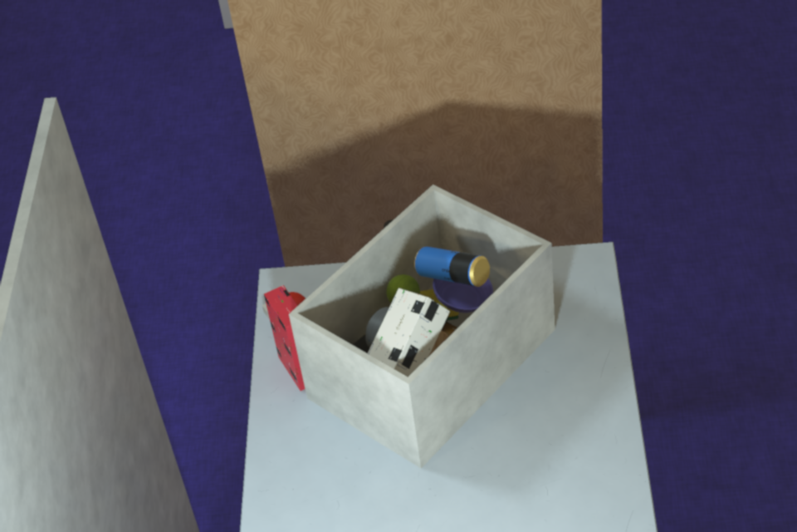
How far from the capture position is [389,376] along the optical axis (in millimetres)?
2455

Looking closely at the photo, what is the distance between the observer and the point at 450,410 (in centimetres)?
257.9

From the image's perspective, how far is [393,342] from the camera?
8.232 feet

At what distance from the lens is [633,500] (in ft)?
8.19

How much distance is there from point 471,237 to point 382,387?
38.6cm

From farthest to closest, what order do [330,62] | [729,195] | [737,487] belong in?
[729,195]
[737,487]
[330,62]

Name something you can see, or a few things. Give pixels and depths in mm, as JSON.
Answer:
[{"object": "can", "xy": [452, 266], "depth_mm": 2647}]

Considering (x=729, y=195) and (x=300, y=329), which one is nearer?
(x=300, y=329)

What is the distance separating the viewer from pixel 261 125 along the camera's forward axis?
309.8 cm

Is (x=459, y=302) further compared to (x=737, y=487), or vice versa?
(x=737, y=487)

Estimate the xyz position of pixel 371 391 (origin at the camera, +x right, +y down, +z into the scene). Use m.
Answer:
(-0.044, 0.205, 2.529)

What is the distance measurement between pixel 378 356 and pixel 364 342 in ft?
0.60

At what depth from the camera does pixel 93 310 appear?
9.190ft

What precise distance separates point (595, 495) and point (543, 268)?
39.6cm

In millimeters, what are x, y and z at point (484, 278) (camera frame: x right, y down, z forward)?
(147, 21, 2646)

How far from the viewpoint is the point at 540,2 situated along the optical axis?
9.477ft

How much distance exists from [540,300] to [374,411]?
0.35 metres

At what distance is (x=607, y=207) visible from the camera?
14.181ft
